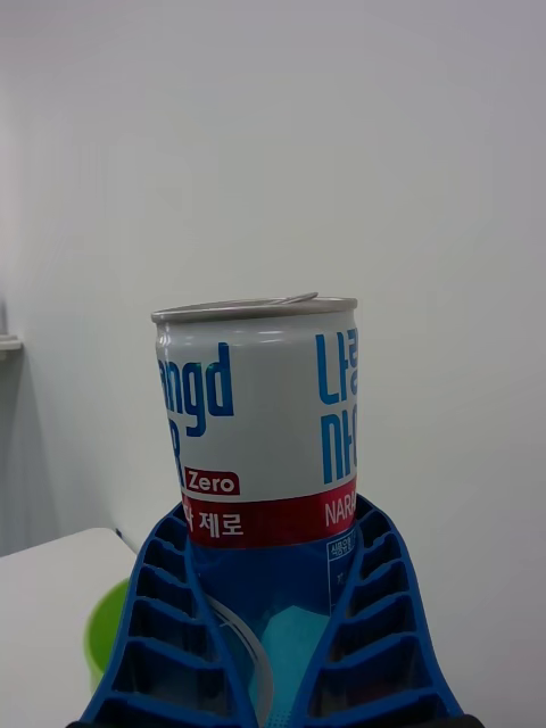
**Give the range difference of the spot at pixel 57,512 relative to the spot at pixel 126,518.**
347 millimetres

**Which is further off, the spot at pixel 100,530 or the spot at pixel 242,77?**
the spot at pixel 100,530

**Quick one: depth of the spot at pixel 22,137?**
1102 millimetres

**Camera distance of the spot at pixel 113,572?**
790 millimetres

**Let me know whether the spot at pixel 106,313 is farther from the camera than 1600 millimetres. Reply YES or NO.**
NO

